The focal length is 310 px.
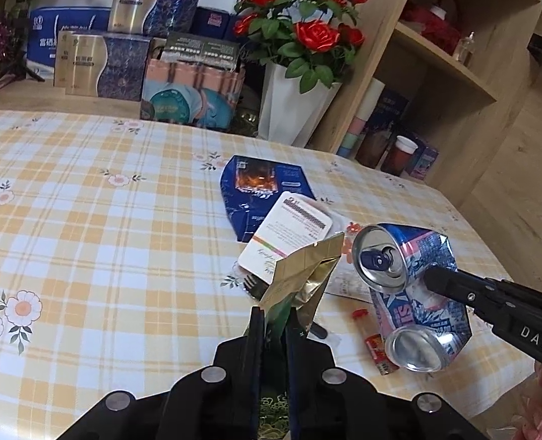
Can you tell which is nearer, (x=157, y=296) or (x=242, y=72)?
(x=157, y=296)

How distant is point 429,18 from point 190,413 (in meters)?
1.009

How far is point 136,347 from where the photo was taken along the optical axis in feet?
0.744

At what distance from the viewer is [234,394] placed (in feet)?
0.239

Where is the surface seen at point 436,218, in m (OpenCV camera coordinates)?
(0.394, -0.007, 0.664)

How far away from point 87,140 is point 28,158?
0.359 feet

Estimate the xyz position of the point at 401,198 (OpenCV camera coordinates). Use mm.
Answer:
(296, -51, 665)

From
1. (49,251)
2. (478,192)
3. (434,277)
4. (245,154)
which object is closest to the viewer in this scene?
(434,277)

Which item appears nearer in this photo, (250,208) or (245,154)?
(250,208)

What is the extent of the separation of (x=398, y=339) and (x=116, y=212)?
1.070 feet

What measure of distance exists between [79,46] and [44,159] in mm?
403

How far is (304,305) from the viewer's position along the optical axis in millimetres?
123

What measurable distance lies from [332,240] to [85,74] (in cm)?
77.4

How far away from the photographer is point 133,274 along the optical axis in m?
0.283

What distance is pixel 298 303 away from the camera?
0.397 ft

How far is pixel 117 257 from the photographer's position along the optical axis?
29.2 cm

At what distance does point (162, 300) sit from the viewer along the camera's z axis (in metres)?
0.273

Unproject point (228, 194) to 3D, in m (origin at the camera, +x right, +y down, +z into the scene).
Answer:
(-0.057, -0.035, 0.416)

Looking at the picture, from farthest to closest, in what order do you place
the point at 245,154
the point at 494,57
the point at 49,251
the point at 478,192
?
the point at 478,192
the point at 494,57
the point at 245,154
the point at 49,251

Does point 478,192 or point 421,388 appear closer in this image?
point 421,388

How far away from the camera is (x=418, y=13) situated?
26.85 inches

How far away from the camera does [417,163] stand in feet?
2.891

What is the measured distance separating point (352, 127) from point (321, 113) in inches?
3.55
